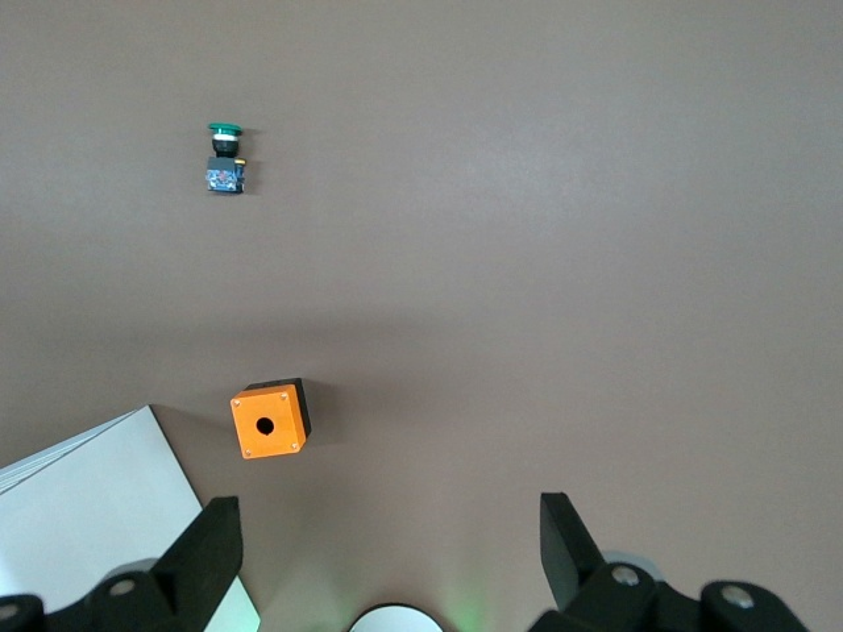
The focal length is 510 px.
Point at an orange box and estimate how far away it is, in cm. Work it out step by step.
Location: (270, 408)
Edge pixels: (264, 383), (278, 454)
Span in the image = sqrt((278 - 264)^2 + (454 - 383)^2) = 72 px
Actual span: about 8.9 cm
Distance from the camera = focal length * actual span / span in the image = 510 * 8.9 / 72 = 63.0 cm
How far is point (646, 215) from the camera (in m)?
0.62
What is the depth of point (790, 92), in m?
0.59
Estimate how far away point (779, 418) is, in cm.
65.7
